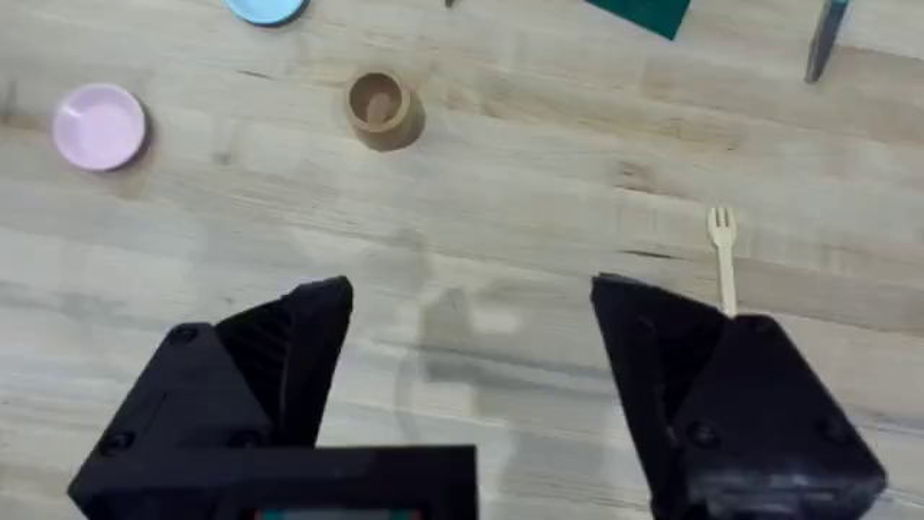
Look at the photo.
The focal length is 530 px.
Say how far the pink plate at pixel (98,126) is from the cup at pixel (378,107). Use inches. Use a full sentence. The distance of the pink plate from the cup is about 10.1 inches.
